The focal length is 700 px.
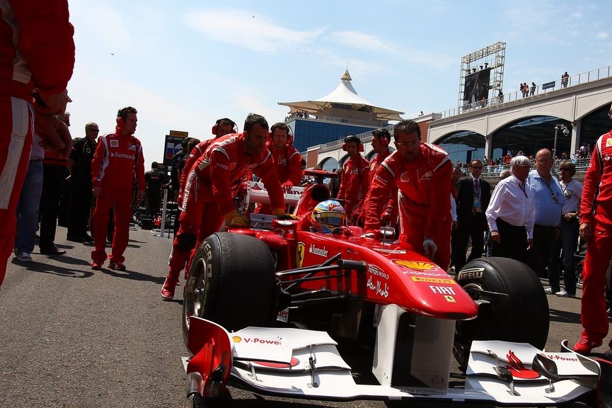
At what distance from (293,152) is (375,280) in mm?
5736

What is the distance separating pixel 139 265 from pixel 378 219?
14.4 ft

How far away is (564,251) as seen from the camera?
968 centimetres

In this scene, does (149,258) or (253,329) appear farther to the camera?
(149,258)

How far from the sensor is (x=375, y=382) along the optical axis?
13.6 feet

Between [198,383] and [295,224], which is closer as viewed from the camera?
[198,383]

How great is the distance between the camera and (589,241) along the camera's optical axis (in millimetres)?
5606

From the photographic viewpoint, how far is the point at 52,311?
224 inches

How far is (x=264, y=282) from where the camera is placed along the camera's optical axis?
4364mm

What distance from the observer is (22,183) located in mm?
2651

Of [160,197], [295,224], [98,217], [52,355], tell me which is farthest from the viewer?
[160,197]

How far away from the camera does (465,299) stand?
3.67 meters

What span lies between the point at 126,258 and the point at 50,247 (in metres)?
1.09

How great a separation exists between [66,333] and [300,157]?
16.4 feet

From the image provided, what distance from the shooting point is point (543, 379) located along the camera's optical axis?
3.81 meters

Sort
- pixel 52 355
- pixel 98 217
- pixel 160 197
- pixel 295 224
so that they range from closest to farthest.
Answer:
pixel 52 355
pixel 295 224
pixel 98 217
pixel 160 197

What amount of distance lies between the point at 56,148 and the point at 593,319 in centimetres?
421

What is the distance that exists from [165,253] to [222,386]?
8.61 meters

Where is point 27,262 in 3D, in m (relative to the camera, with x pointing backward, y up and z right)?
(-8.44, -0.69, -3.24)

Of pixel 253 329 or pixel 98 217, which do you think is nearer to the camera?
pixel 253 329

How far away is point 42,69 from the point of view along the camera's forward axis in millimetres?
2560

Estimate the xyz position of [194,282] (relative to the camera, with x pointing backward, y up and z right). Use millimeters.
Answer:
(-4940, -550, -768)

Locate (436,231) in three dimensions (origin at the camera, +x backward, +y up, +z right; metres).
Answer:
(-6.02, -0.24, 1.13)
